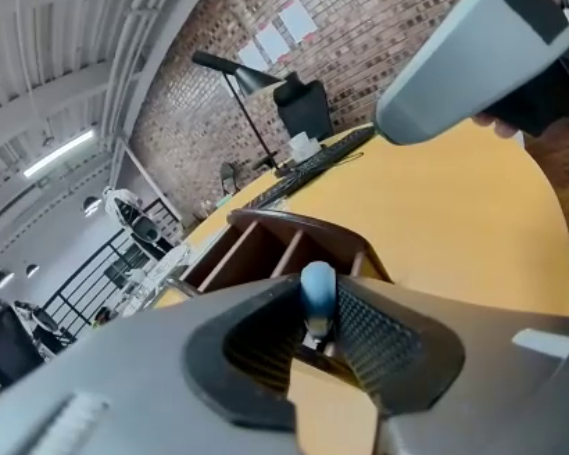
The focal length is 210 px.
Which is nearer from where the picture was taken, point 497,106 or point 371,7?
point 497,106

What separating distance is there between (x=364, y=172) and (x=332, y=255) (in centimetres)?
26.7

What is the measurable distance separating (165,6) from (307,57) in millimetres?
1940

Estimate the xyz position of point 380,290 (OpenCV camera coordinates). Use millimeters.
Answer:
(43, 31, 92)

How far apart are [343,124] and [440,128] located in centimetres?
182.5

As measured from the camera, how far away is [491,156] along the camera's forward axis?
0.630ft

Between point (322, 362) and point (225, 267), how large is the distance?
110 millimetres

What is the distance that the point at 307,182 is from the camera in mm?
533

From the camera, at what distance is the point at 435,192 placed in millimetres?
232

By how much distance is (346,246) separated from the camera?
177 millimetres

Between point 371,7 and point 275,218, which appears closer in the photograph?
point 275,218

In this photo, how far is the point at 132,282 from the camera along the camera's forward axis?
11.378 ft

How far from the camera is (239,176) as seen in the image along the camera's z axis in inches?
110.71

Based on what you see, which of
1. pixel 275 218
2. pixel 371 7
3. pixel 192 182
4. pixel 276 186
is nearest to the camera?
pixel 275 218

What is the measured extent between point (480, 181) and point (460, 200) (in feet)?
0.136

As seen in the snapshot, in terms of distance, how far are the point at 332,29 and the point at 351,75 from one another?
392mm

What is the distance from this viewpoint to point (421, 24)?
0.774 meters

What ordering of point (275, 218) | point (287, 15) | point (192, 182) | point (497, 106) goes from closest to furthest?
point (497, 106) → point (275, 218) → point (287, 15) → point (192, 182)

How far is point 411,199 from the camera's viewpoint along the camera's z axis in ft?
0.837

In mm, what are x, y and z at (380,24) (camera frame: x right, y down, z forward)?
(634, -1372, 900)

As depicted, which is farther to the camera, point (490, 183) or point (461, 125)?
point (461, 125)

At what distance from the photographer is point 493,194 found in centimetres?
16.5

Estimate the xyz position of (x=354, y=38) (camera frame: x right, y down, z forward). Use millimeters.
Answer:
(477, -1350, 1054)
